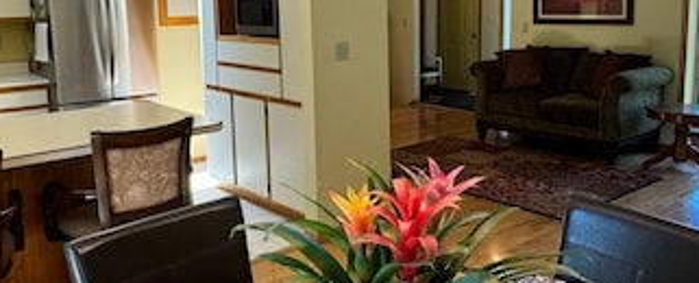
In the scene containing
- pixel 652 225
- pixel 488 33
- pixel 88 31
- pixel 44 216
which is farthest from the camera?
pixel 488 33

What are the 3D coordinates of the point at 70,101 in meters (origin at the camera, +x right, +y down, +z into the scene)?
(-1.94, -0.29, 4.75)

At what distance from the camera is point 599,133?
5.23 m

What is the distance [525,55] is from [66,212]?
4.63 m

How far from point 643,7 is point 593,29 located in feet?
1.75

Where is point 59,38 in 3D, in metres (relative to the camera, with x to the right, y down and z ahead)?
(-1.99, -0.71, 4.65)

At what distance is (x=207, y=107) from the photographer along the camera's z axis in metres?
4.82

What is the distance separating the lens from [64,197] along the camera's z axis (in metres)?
2.70

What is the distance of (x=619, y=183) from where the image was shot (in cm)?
478

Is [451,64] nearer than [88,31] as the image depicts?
No

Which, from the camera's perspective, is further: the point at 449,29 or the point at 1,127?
the point at 449,29

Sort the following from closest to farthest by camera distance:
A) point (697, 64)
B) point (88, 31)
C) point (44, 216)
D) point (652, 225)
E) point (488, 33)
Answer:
point (652, 225)
point (44, 216)
point (88, 31)
point (697, 64)
point (488, 33)

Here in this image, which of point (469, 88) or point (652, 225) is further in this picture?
point (469, 88)

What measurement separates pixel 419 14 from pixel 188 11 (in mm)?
4064

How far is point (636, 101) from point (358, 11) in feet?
8.95

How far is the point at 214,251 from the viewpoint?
5.39 ft

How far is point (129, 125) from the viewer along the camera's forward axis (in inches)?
114

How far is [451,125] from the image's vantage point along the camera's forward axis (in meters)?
7.10

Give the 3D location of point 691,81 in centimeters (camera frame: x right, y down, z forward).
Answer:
(289, -51, 568)

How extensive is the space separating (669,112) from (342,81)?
106 inches

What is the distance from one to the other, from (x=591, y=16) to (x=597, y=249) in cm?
509

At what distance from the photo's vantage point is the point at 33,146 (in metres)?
2.46

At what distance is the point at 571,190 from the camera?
15.3 feet
